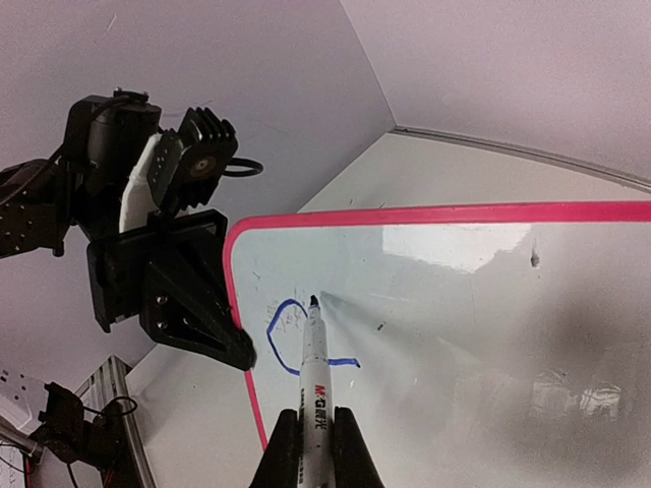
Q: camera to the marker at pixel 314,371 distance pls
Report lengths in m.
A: approximately 0.108 m
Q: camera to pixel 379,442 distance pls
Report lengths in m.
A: approximately 0.074 m
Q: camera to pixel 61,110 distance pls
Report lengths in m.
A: approximately 0.398 m
